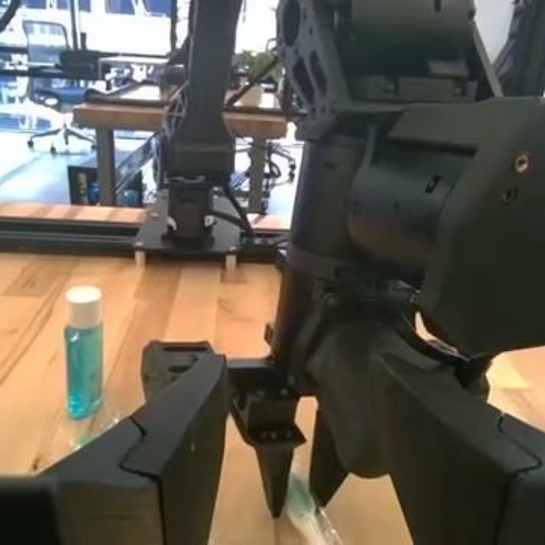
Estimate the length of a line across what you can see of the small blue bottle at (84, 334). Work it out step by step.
Physical size ≈ 9.3 cm
Opposite edges: (84, 286), (84, 417)
Apparent size = 417 - 286 = 131 px
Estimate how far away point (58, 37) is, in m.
3.838
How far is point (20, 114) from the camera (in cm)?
403.1
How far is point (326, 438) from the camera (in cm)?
26.7
